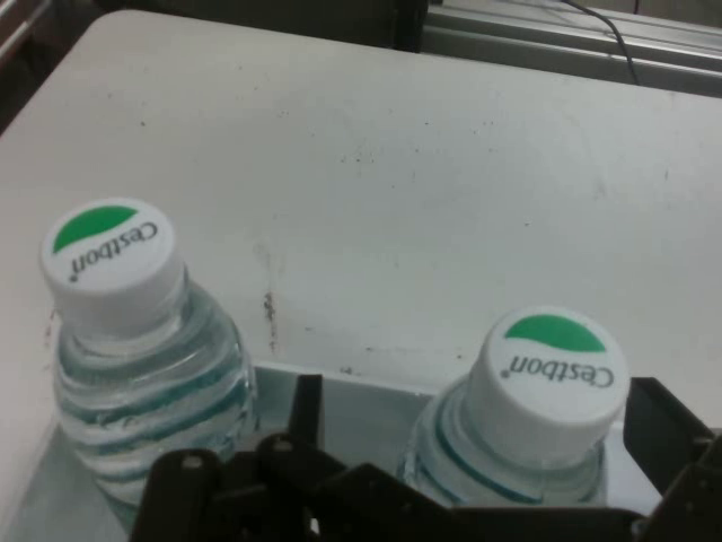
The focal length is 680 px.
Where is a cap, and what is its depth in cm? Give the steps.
Position in the image: (547, 388)
Edges: (514, 461), (580, 314)
Apparent span = √((580 - 514)² + (461 - 314)²) = 161 px
True span ≈ 3.7 cm
Distance from the camera = focal length × true span / apparent span = 680 × 3.7 / 161 = 15.6 cm
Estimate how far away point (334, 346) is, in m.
0.370
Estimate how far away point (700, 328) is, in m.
0.391
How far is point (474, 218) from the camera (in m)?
0.438
